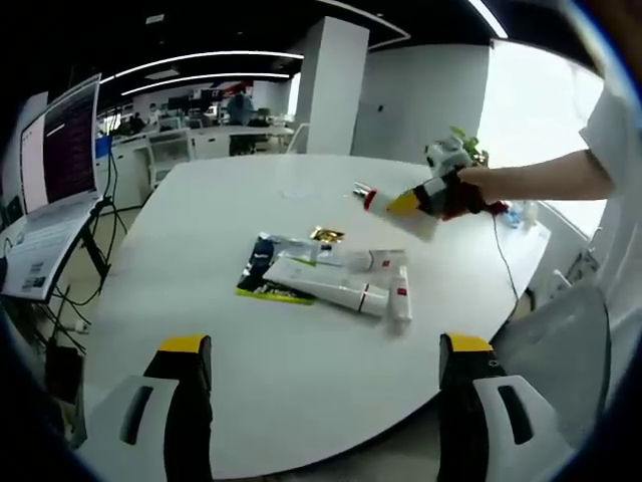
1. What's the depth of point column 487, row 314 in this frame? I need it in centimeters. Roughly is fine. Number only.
30
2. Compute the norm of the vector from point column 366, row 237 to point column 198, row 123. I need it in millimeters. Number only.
4324
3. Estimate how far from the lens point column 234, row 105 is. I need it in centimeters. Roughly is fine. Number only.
327
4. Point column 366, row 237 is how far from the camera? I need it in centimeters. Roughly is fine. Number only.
47
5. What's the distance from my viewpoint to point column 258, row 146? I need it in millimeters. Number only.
3115
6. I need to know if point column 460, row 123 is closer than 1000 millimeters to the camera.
nope
